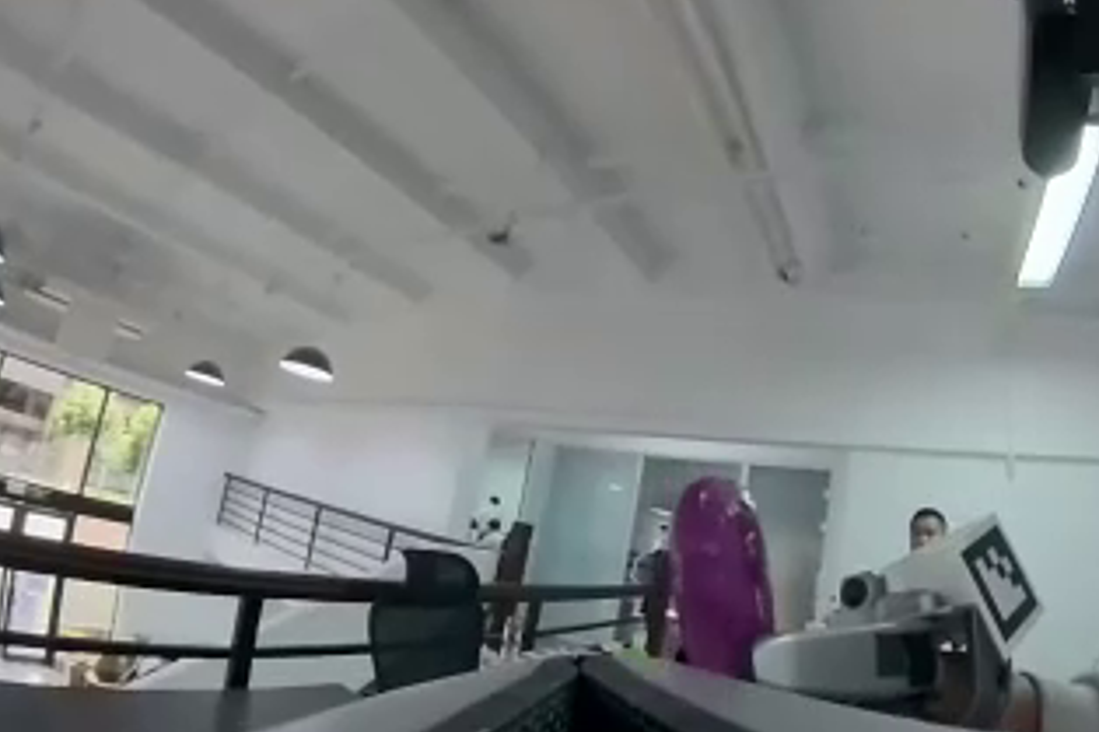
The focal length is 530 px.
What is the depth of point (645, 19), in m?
2.264
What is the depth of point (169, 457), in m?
6.503
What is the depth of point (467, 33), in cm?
247.3
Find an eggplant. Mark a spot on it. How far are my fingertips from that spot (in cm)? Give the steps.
Where the fingertips would meet: pixel (617, 643), depth ≈ 11.0 cm
Eggplant: pixel (719, 576), depth ≈ 21.4 cm
Forward = object depth − fingertip depth = 21.4 − 11.0 = 10.4 cm
Right of the fingertips ≈ 5.0 cm
Down from the fingertips ≈ 2.1 cm
Total distance = √(forward² + right² + down²) = √(10.4² + 5.0² + 2.1²) = 11.7 cm
